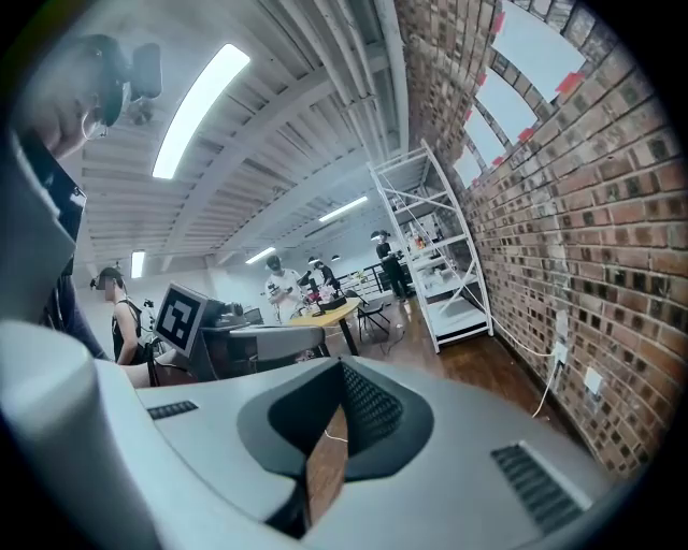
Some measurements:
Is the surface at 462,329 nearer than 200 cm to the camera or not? yes
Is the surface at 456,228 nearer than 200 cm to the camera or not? yes
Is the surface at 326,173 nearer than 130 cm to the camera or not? no
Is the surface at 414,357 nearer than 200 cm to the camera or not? yes
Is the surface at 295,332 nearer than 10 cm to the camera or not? no
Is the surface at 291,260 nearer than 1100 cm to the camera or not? yes
